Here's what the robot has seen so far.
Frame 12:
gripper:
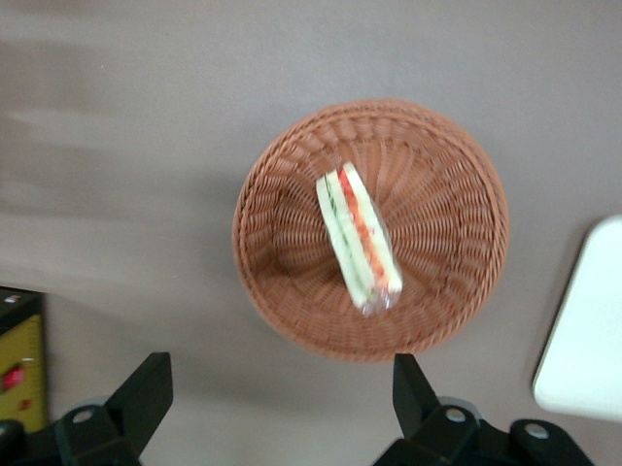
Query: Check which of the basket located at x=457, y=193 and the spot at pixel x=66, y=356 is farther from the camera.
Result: the spot at pixel x=66, y=356
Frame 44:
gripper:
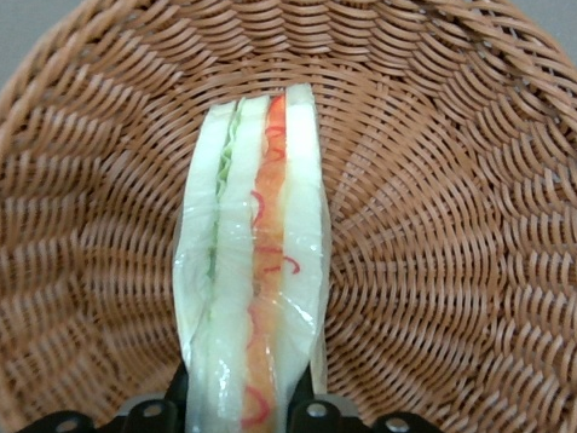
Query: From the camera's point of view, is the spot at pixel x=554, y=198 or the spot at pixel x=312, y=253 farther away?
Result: the spot at pixel x=554, y=198
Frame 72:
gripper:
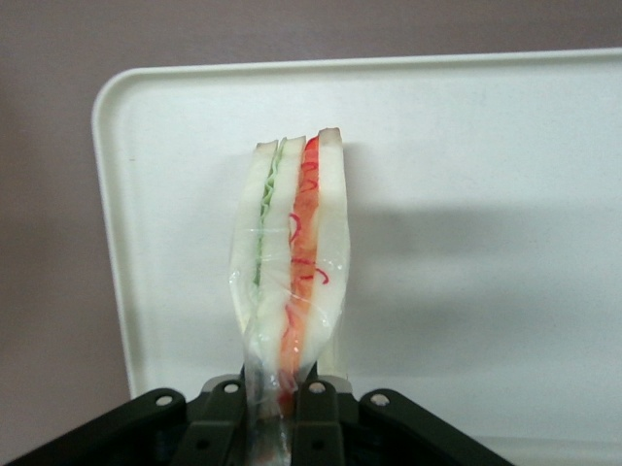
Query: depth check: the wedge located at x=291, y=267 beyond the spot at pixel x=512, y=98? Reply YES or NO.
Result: NO
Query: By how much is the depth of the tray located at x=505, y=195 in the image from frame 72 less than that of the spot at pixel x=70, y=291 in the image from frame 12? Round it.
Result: 27 cm
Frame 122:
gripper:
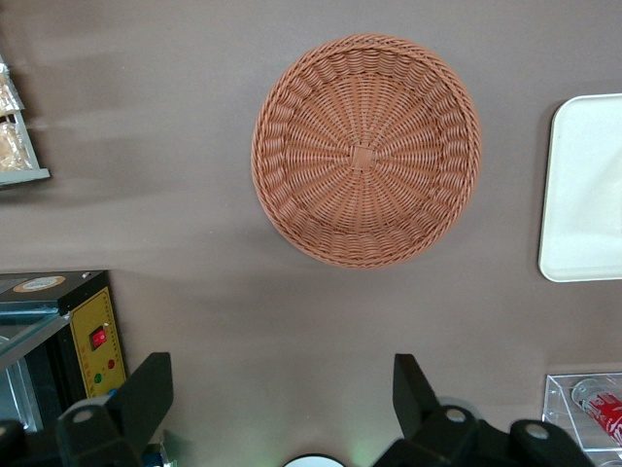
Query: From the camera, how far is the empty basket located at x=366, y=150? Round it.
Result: ~52 cm
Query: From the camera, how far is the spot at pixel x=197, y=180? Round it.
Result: ~55 cm
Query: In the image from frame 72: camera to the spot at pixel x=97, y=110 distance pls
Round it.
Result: ~23 cm
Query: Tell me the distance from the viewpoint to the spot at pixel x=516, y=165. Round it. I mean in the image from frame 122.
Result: ~53 cm
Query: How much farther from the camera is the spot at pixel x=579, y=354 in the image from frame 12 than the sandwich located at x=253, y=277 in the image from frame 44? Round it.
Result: 34 cm
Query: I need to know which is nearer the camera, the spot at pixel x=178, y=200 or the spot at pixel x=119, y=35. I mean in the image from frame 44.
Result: the spot at pixel x=119, y=35
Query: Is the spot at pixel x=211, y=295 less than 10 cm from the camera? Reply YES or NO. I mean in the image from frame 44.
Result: NO
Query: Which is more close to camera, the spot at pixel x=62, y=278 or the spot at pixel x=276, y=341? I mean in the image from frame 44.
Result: the spot at pixel x=276, y=341
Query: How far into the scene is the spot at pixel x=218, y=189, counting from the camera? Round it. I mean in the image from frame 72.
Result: ~24 cm
